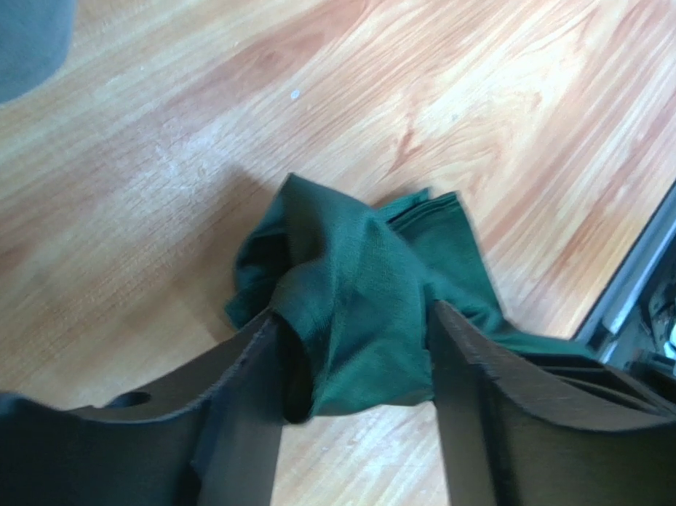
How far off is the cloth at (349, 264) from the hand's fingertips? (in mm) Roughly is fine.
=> 17 millimetres.
